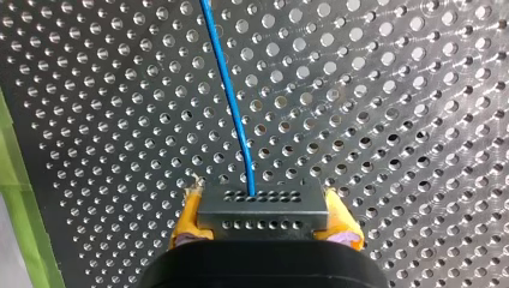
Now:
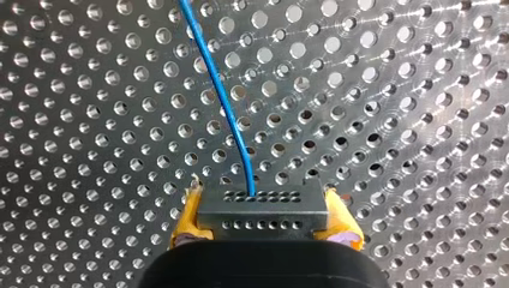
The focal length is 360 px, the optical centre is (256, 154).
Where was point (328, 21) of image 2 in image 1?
[385, 68]
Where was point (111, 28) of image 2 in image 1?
[209, 74]
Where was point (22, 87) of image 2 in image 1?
[136, 118]
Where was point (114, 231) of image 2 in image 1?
hidden
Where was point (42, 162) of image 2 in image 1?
[147, 177]
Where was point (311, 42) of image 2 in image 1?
[371, 84]
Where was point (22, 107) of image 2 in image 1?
[134, 134]
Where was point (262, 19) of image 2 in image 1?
[331, 67]
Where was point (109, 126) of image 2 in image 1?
[203, 149]
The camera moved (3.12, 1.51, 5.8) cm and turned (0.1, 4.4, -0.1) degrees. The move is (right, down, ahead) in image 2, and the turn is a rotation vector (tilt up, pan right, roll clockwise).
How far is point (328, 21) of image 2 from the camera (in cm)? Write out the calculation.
Same point in image 1: (385, 68)
Lens distortion: small
Corrected for the turn = (385, 68) rotated by (-0.1, -4.4, 0.1) degrees = (355, 71)
Parallax in y = 71 - 21 = 50 px
Pixels from centre = 71 - 154 = -83 px
Depth = (focal length × move down - pixels from centre × move ahead) / parallax = (360 × 1.51 - (-83) × 5.8) / 50 = (543.6 - (-481.4)) / 50 = 1025 / 50 = 20.5 cm
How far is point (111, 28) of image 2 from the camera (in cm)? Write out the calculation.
Same point in image 1: (209, 74)
Lens distortion: small
Corrected for the turn = (209, 74) rotated by (-0.1, -4.4, 0.1) degrees = (181, 74)
Parallax in x = 181 - 111 = 70 px
Pixels from centre = 181 - 256 = -75 px
Depth = (focal length × move right - pixels from centre × move ahead) / parallax = (360 × 3.12 - (-75) × 5.8) / 70 = (1123.2 - (-435)) / 70 = 1558.2 / 70 = 22.3 cm
